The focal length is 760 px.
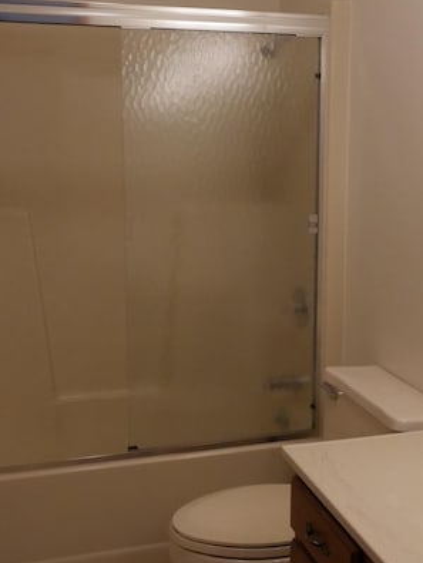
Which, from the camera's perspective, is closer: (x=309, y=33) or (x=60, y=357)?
(x=309, y=33)

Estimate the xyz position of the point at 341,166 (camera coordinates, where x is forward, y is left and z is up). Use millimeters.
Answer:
(2648, -460, 409)

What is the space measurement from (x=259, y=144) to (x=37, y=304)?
108 centimetres

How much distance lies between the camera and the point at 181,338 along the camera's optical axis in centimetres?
295

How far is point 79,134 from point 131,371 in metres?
0.92

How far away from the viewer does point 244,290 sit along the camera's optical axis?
9.68 ft

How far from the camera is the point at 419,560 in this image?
123cm

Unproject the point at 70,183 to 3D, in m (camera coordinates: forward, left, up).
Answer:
(2.98, 0.54, 0.38)

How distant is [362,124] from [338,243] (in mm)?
438

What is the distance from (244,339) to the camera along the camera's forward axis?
9.74 ft

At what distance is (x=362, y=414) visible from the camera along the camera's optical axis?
2.23 m

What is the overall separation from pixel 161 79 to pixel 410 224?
1.06m

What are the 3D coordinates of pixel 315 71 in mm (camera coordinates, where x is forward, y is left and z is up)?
(2678, -374, 752)

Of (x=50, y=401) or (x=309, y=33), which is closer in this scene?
(x=309, y=33)

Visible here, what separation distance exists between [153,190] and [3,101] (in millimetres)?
685

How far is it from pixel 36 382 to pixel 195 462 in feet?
2.38

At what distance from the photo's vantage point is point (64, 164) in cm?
296

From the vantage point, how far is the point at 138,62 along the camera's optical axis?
2.66 metres

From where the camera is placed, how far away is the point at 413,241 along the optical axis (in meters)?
2.19

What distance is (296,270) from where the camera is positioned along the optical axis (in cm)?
287

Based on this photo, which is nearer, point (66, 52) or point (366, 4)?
point (366, 4)
